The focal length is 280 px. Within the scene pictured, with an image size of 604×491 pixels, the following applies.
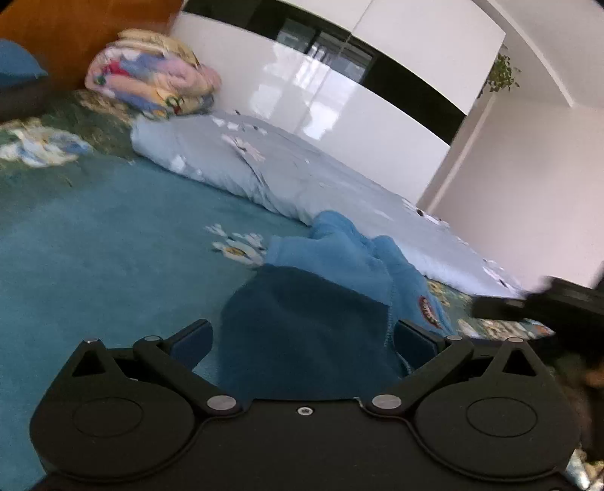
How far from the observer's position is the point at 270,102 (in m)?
1.54

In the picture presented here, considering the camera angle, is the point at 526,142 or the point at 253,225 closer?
the point at 253,225

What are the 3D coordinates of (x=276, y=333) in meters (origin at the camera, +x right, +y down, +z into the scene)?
(-0.021, 0.057, 0.192)

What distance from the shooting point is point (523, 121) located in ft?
7.08

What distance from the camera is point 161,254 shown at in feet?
0.84

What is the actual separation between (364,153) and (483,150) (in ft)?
6.70

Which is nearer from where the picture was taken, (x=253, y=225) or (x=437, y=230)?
(x=253, y=225)

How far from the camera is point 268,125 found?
50.15 inches

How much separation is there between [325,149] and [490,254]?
6.112ft

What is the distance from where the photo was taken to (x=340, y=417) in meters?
0.06

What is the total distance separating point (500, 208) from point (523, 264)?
68.8cm

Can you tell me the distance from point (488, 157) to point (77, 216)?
137.91 inches

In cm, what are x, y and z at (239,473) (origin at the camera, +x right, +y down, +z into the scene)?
(-1.2, 4.0, 3.8)

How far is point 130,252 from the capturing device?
233 mm

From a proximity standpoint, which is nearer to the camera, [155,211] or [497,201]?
[155,211]

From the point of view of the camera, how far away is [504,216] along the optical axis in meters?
2.24

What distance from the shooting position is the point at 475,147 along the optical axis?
286.2 cm
